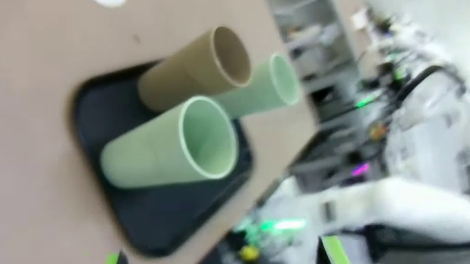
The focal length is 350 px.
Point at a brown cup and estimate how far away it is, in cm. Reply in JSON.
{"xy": [211, 66], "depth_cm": 41.5}
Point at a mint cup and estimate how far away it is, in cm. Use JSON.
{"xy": [167, 147], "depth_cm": 34.4}
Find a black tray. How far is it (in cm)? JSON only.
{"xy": [158, 217], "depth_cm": 48.1}
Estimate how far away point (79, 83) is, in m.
0.45
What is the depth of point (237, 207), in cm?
62.2
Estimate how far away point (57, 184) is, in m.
0.39
